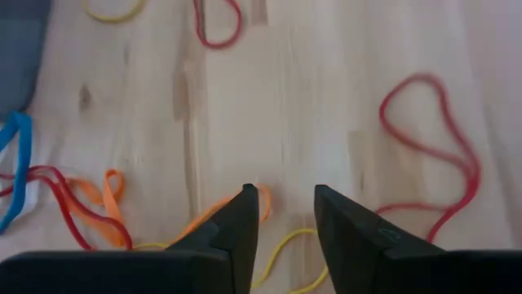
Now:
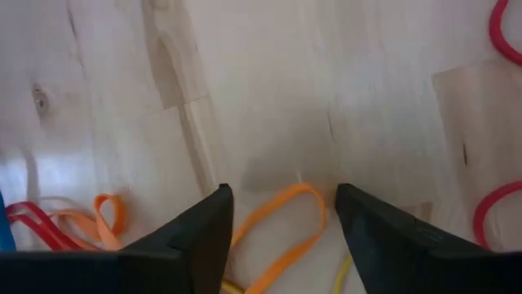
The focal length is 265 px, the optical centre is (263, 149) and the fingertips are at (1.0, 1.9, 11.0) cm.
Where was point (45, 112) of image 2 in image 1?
[85, 105]
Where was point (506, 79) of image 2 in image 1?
[387, 143]
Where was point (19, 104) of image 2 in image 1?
[67, 98]
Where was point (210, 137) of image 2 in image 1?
[201, 145]
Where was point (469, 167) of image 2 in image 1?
[364, 192]
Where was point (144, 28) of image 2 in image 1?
[175, 66]
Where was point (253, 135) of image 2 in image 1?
[230, 150]
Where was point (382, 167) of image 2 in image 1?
[310, 181]
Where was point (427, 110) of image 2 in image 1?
[341, 153]
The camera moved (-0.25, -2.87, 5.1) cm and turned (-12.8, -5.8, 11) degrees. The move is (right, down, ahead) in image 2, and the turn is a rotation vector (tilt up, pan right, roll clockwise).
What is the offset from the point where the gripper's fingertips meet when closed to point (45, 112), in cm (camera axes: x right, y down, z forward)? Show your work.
Match in image 1: (85, 105)
Lens distortion: small
Without the rotation = (85, 105) rotated by (12.8, 5.8, -11) degrees = (104, 79)
Shift in x = 104 - 45 = 59 px
Pixels from centre = 104 - 263 = -159 px
Depth = (focal length * move right - pixels from centre * move ahead) / shift = (265 * (-0.25) - (-159) * 5.1) / 59 = (-66.25 - (-810.9)) / 59 = 744.65 / 59 = 12.6 cm
Right of the camera = (x - centre x) * depth / focal length = (45 - 263) * 12.6 / 265 = -10.4 cm
Down from the camera = (y - centre y) * depth / focal length = (112 - 149) * 12.6 / 265 = -1.8 cm
Offset = (right, down, depth) - fingertips = (-10.4, -1.8, 12.6) - (1.0, 1.9, 11.0) = (-11.4, -3.7, 1.6) cm
Between the fingers? no
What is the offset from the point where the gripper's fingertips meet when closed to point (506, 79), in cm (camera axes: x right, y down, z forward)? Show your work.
Match in image 1: (387, 143)
Lens distortion: small
Without the rotation = (387, 143) rotated by (12.8, 5.8, -11) degrees = (418, 52)
Shift in x = 418 - 506 = -88 px
Pixels from centre = 418 - 263 = 155 px
Depth = (focal length * move right - pixels from centre * move ahead) / shift = (265 * (-0.25) - 155 * 5.1) / (-88) = (-66.25 - 790.5) / (-88) = -856.75 / (-88) = 9.7 cm
Right of the camera = (x - centre x) * depth / focal length = (506 - 263) * 9.7 / 265 = 8.9 cm
Down from the camera = (y - centre y) * depth / focal length = (79 - 149) * 9.7 / 265 = -2.6 cm
Offset = (right, down, depth) - fingertips = (8.9, -2.6, 9.7) - (1.0, 1.9, 11.0) = (7.9, -4.5, -1.3) cm
Between the fingers? no
